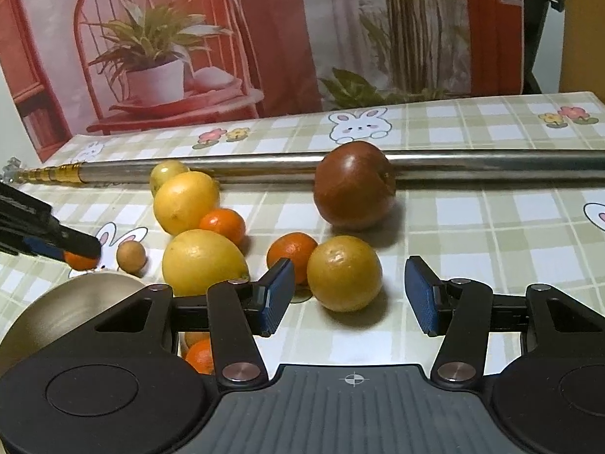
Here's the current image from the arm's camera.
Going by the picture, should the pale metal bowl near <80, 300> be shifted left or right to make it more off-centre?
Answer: Left.
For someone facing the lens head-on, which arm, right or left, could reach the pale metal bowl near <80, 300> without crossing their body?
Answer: Right.
